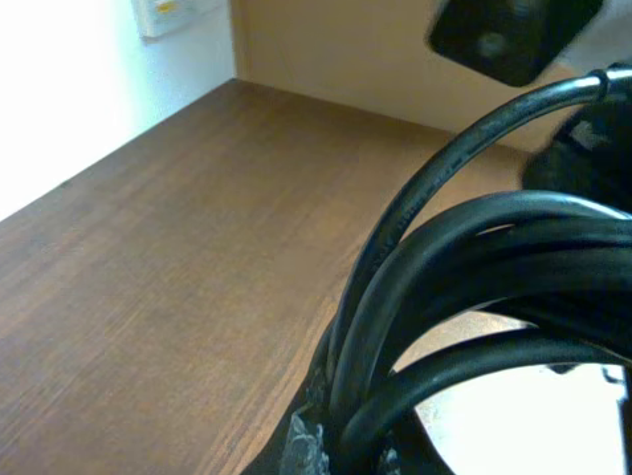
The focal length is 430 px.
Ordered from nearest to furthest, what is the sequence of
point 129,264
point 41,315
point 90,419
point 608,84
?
point 608,84
point 90,419
point 41,315
point 129,264

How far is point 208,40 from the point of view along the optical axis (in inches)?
32.50

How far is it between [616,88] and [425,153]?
2.148ft

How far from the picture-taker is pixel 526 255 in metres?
0.069

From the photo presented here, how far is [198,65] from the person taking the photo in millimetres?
823

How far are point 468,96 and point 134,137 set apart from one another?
578 millimetres

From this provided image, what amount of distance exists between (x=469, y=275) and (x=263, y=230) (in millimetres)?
509

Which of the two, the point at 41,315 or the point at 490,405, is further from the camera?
the point at 41,315

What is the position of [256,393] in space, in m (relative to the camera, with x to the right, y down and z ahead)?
(-0.054, 0.143, 0.401)

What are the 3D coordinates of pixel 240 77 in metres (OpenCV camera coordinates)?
(-0.159, -0.342, 0.941)

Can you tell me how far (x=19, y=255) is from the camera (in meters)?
0.528

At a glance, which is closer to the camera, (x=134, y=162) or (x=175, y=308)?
(x=175, y=308)

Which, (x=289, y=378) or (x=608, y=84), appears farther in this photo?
(x=289, y=378)

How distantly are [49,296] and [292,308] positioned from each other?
10.09 inches

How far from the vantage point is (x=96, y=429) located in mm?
378

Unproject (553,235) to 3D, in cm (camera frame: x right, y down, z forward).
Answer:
(4.0, 0.0, 6.8)

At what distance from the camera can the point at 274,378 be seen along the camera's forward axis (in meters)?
0.412

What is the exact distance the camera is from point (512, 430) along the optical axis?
37.5 centimetres

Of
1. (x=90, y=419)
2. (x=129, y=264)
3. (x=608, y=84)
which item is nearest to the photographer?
(x=608, y=84)

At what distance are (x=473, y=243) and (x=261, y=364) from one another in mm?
380

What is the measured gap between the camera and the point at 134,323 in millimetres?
459

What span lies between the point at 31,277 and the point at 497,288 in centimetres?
55.5

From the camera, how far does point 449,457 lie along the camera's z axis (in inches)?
14.16
